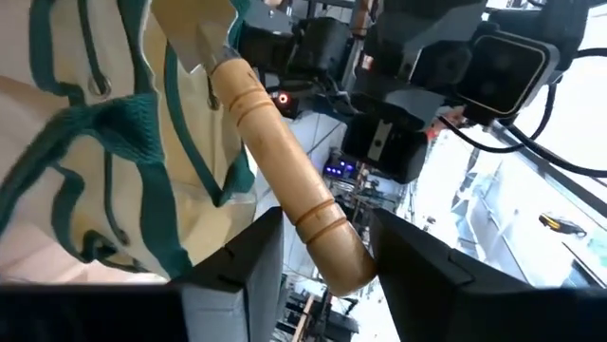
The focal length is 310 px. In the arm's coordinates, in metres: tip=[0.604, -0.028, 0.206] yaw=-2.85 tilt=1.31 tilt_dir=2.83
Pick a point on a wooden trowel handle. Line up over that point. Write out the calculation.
Wooden trowel handle: pixel (284, 190)
Where the gripper would land: (28, 132)
Error right in the image ≈ 0.000 m
Error up in the image ≈ 0.013 m, after correcting for the viewing angle (in raw pixels, the point is below the landing spot)
Image right, in the arm's axes = (cos(yaw), sin(yaw)) = (cos(-2.85), sin(-2.85)) = (-0.958, -0.287)
Image up, in the arm's axes = (-sin(yaw), cos(yaw)) = (0.287, -0.958)
Move = error right × image right + error up × image up = 0.000 × (-0.958, -0.287) + 0.013 × (0.287, -0.958) = (0.004, -0.012) m
Target = tip + move = (0.604, -0.028) + (0.004, -0.012) = (0.608, -0.040) m
Distance to move = √(0.004² + (-0.012)²) = 0.013 m
Lined up before the move (within 0.02 m)? 0.013 < 0.02, so yes
